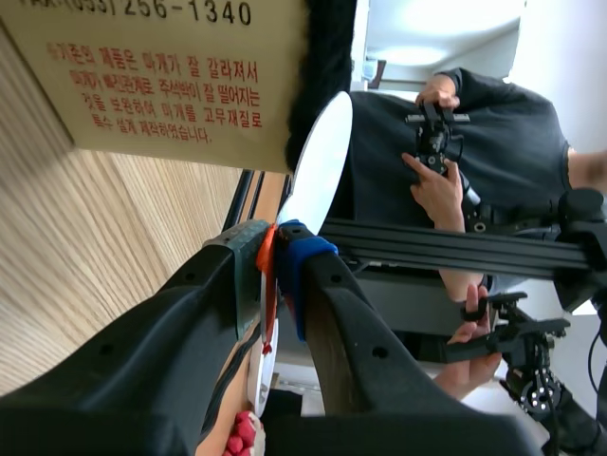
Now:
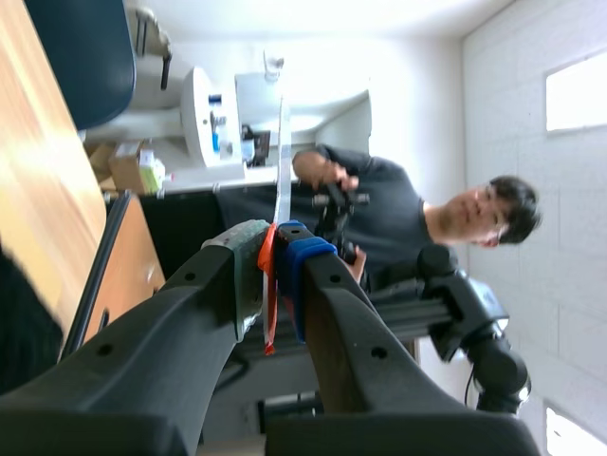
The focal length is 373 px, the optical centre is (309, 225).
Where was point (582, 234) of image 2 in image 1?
out of view
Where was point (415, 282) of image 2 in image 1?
[550, 223]
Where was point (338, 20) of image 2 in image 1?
out of view
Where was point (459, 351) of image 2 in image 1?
[589, 304]
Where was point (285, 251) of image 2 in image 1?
on the gripper
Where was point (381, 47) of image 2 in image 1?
out of view
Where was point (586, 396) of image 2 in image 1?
out of view
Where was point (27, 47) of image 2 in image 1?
out of view
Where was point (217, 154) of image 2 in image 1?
hidden
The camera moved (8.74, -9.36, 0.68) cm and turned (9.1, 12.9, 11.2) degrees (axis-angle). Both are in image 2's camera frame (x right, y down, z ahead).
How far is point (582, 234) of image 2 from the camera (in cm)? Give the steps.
Same point in image 1: out of view, so can't triangulate
Depth by eye ~ 187.1 cm
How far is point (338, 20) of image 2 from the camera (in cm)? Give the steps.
Same point in image 1: out of view, so can't triangulate
Depth by eye ~ 224.9 cm
